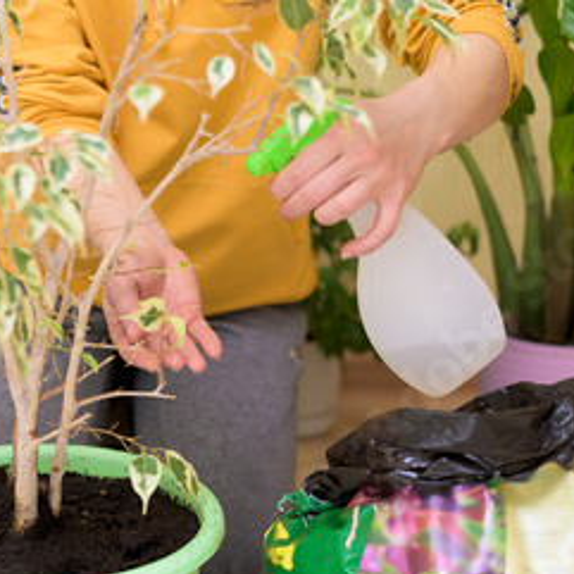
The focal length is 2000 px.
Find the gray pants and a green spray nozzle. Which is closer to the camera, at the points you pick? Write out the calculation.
Gray pants: pixel (184, 425), depth ≈ 180.5 cm
Green spray nozzle: pixel (284, 146), depth ≈ 148.1 cm
Compare the depths: 148.1 < 180.5
Closer to the camera: green spray nozzle
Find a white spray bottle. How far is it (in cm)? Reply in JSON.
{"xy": [410, 289], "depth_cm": 167.4}
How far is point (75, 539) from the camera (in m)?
1.493
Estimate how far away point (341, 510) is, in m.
1.519
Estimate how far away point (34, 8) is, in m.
1.646
